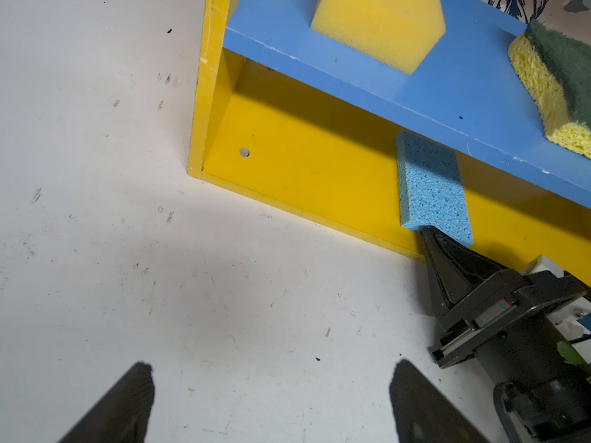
To point the jaws dead-on at the yellow sponge seen at [378, 13], how much should they move horizontally and vertically in the gripper frame? Round it. Answer in a sentence. -> You'd go 6 cm to the right and 10 cm up.
To point the jaws dead-on at the blue board seen at [462, 101], how much should they move horizontally and vertically in the gripper frame? Round it. Answer in a sentence. -> You'd go 13 cm to the right and 5 cm up.
Figure out whether the light blue sponge seen at [432, 199] lies left or right of the hand. Tell me briefly. -> Right, that's it.
What distance along the pointing axis separates the jaws from the blue board seen at [462, 101]? Round it. Tell me briefly. -> About 14 cm, forward only.
Moving forward 56 cm along where it's aimed, does the hand stay short of the light blue sponge seen at [432, 199]? Yes or no? -> no
